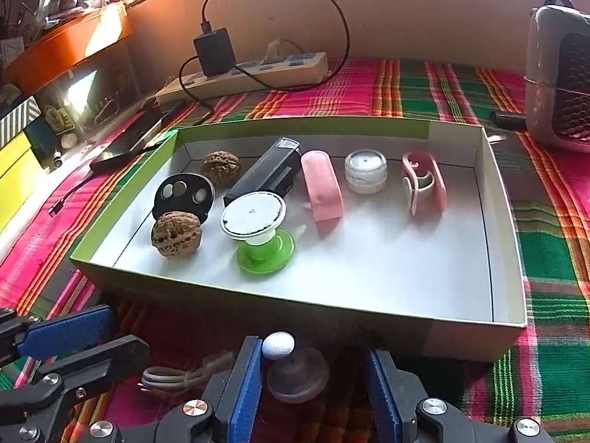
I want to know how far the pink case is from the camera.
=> ~179mm
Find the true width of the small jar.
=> ~27mm
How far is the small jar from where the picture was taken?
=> ~188mm
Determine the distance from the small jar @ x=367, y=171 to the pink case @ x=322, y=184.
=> ~31mm
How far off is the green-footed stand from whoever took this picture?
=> ~150mm
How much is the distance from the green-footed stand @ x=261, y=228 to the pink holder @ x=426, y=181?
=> ~106mm
